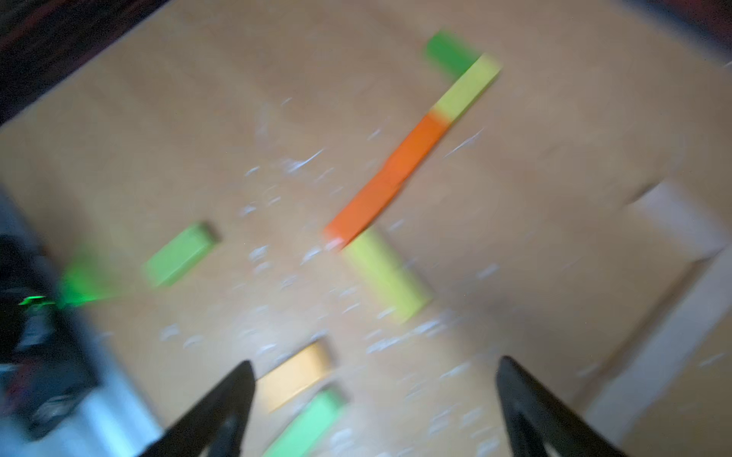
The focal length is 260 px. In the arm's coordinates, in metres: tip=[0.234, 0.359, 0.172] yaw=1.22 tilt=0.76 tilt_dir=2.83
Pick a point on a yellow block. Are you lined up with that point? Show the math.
Yellow block: pixel (481, 73)
Where the gripper would land, going straight down: (376, 334)
Gap right in the picture ≈ 0.123 m
Gap up in the picture ≈ 0.269 m
Picture right, in the arm's axes = (cos(yaw), sin(yaw)) = (cos(1.22), sin(1.22)) = (0.344, 0.939)
Picture up, in the arm's axes = (-sin(yaw), cos(yaw)) = (-0.939, 0.344)
Move = gap right × picture right + gap up × picture up = 0.123 × (0.344, 0.939) + 0.269 × (-0.939, 0.344) = (-0.210, 0.208) m
New position = tip + move = (0.234, 0.359) + (-0.210, 0.208) = (0.024, 0.567) m
Length of the move = √((-0.210)² + 0.208²) = 0.296 m
Lined up (within 0.02 m)? 0.296 ≥ 0.02, so no
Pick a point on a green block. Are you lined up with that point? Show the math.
Green block: pixel (446, 50)
Where the gripper would land, going straight down: (376, 334)
Gap right in the picture ≈ 0.085 m
Gap up in the picture ≈ 0.306 m
Picture right, in the arm's axes = (cos(yaw), sin(yaw)) = (cos(1.22), sin(1.22)) = (0.344, 0.939)
Picture up, in the arm's axes = (-sin(yaw), cos(yaw)) = (-0.939, 0.344)
Move = gap right × picture right + gap up × picture up = 0.085 × (0.344, 0.939) + 0.306 × (-0.939, 0.344) = (-0.258, 0.185) m
New position = tip + move = (0.234, 0.359) + (-0.258, 0.185) = (-0.024, 0.544) m
Length of the move = √((-0.258)² + 0.185²) = 0.317 m
Lined up (within 0.02 m)? 0.317 ≥ 0.02, so no
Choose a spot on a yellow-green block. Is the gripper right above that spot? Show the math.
Yellow-green block: pixel (397, 286)
Where the gripper would land, going straight down: (376, 334)
Gap right in the picture ≈ 0.021 m
Gap up in the picture ≈ 0.042 m
Picture right, in the arm's axes = (cos(yaw), sin(yaw)) = (cos(1.22), sin(1.22)) = (0.344, 0.939)
Picture up, in the arm's axes = (-sin(yaw), cos(yaw)) = (-0.939, 0.344)
Move = gap right × picture right + gap up × picture up = 0.021 × (0.344, 0.939) + 0.042 × (-0.939, 0.344) = (-0.032, 0.034) m
New position = tip + move = (0.234, 0.359) + (-0.032, 0.034) = (0.202, 0.393) m
Length of the move = √((-0.032)² + 0.034²) = 0.047 m
Lined up (within 0.02 m)? 0.047 ≥ 0.02, so no
